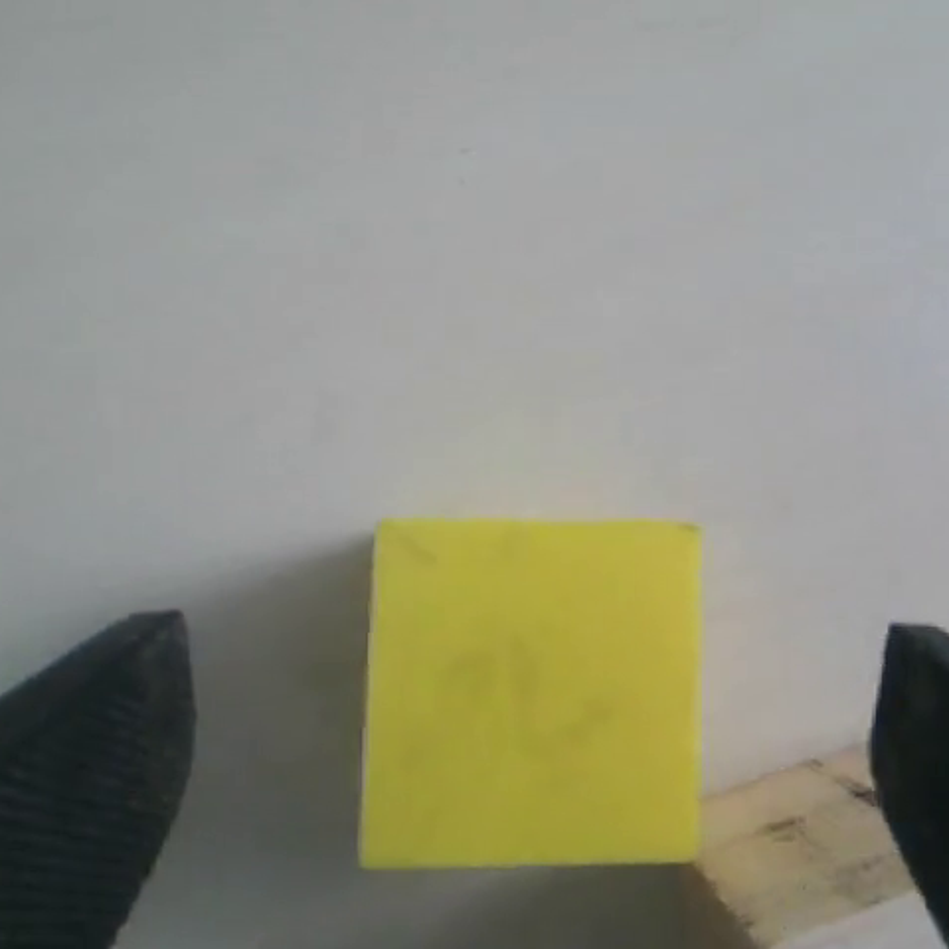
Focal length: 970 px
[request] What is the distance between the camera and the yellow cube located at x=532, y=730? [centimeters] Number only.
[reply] 17.1
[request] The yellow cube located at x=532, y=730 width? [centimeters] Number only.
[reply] 5.8
